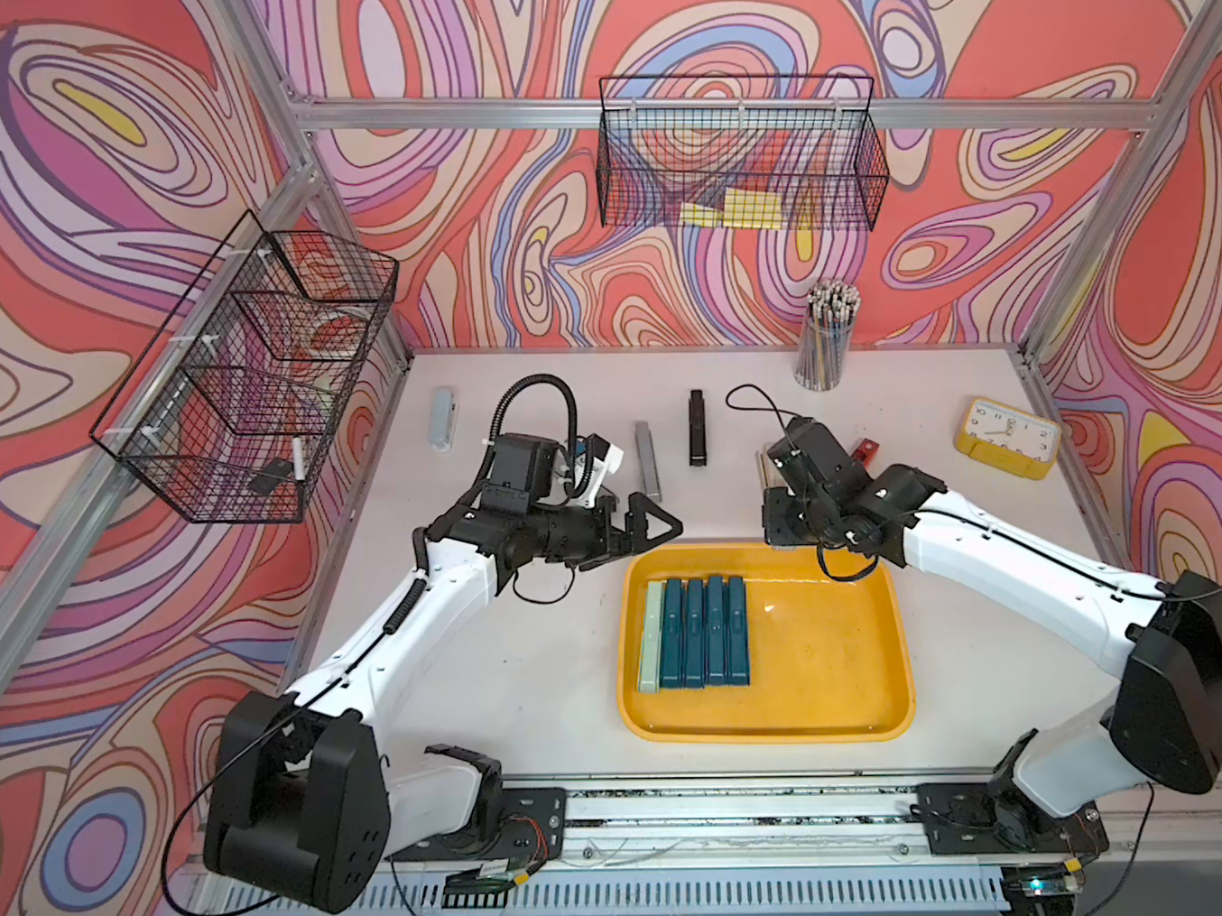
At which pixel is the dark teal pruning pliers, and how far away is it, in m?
(671, 588), 0.910 m
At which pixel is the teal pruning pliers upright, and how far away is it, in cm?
(736, 611), 86.9 cm
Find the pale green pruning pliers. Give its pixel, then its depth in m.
(652, 595), 0.892 m
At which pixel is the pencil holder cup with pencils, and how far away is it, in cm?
(833, 306), 103.8 cm
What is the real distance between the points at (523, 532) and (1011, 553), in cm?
42.0
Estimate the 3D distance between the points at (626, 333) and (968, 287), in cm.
62.4
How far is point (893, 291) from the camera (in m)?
1.191
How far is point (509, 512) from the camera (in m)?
0.653
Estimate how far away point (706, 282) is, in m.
1.168
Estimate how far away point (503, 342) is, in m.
1.257
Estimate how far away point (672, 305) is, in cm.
120.5
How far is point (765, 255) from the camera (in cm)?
113.1
